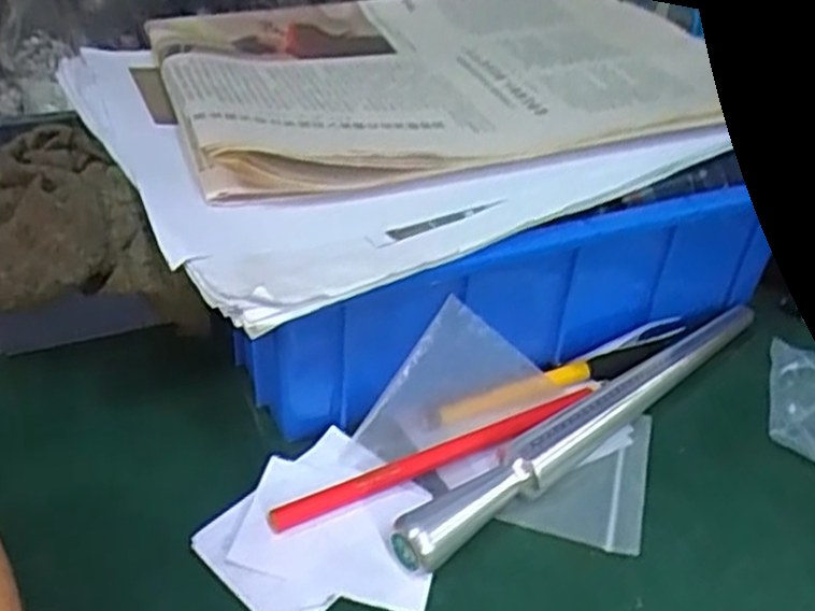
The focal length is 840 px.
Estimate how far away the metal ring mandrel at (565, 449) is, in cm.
36.5
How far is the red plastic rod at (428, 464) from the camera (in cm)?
34.4
